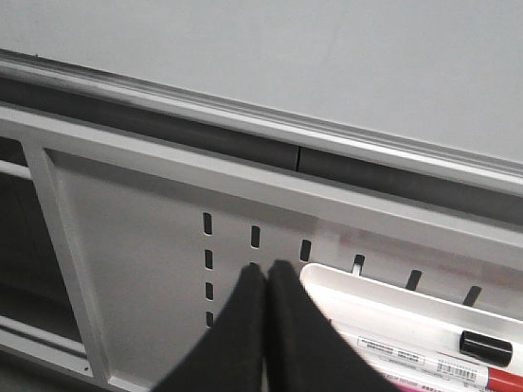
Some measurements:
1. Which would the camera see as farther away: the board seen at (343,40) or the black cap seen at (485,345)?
black cap
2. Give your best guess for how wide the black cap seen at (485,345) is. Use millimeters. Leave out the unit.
17
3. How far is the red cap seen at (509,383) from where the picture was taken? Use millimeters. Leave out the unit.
301
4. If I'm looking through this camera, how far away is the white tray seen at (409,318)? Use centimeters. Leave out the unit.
34.0
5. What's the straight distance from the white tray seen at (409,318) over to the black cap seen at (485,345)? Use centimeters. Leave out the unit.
5.1
